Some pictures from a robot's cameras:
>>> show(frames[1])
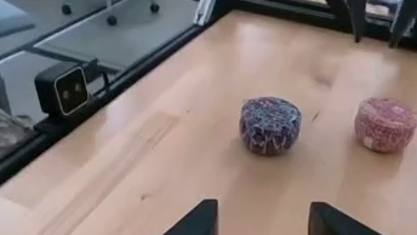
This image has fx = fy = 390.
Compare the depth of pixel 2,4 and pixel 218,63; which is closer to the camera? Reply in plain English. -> Pixel 218,63 is in front.
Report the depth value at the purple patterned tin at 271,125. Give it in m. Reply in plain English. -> Depth: 0.379 m.
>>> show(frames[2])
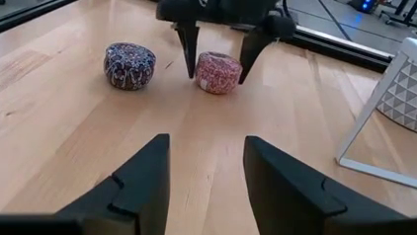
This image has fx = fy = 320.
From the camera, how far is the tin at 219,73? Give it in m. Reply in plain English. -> Roughly 0.419 m.
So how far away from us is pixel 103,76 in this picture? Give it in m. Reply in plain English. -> Close to 0.394 m.
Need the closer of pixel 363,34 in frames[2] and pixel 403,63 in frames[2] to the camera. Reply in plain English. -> Closer: pixel 403,63 in frames[2]
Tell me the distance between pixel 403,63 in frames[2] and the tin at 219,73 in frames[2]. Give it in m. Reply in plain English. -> Around 0.199 m.
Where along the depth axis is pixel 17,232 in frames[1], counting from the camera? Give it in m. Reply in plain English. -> 0.311 m.
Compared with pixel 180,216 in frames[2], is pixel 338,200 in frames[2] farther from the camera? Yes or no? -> No
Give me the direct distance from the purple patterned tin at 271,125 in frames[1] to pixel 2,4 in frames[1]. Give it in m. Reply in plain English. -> roughly 0.700 m
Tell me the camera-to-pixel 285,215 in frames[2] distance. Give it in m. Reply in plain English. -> Roughly 0.078 m.
